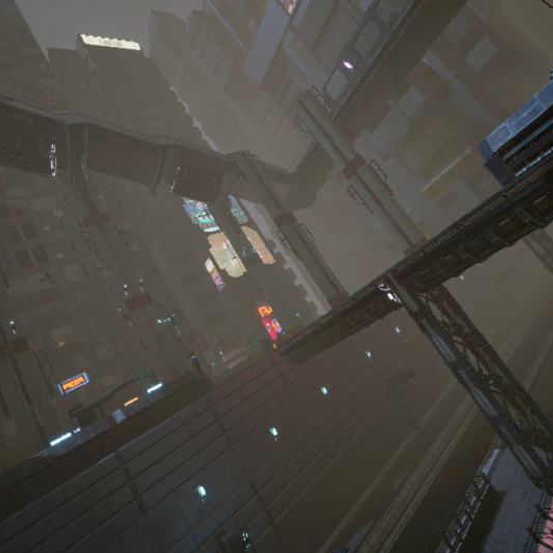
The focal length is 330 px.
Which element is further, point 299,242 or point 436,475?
point 299,242

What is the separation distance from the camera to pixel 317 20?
41.5m

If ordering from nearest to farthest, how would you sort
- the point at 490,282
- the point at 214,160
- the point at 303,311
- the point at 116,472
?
1. the point at 116,472
2. the point at 214,160
3. the point at 303,311
4. the point at 490,282

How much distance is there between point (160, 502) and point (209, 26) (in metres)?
85.4

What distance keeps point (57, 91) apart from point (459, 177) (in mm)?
50197

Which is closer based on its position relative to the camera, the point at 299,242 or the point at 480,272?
the point at 299,242

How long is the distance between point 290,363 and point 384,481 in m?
10.6

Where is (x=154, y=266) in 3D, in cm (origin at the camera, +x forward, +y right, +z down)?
(3688, -1352, -114)

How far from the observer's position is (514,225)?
13412 mm

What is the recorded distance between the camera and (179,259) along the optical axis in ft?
142

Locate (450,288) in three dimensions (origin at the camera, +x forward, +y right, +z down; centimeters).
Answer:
(4380, 2259, 151)

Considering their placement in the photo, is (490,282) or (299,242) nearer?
(299,242)

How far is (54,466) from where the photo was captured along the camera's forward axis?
18.3 metres

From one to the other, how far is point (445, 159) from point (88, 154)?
118 feet

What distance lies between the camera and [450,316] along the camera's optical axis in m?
19.1

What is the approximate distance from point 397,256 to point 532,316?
55.2 feet

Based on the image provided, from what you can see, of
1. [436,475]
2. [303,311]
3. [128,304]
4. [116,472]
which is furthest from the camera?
[303,311]

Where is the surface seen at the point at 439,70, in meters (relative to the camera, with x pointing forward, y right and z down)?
(34.44, 17.02, -21.56)

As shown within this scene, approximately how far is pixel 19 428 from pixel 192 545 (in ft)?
42.7

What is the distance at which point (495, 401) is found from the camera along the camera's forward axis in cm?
1624

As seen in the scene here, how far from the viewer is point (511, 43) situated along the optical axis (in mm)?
42885

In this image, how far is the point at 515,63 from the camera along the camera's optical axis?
1427 inches

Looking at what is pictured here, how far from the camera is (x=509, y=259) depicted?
55.7m
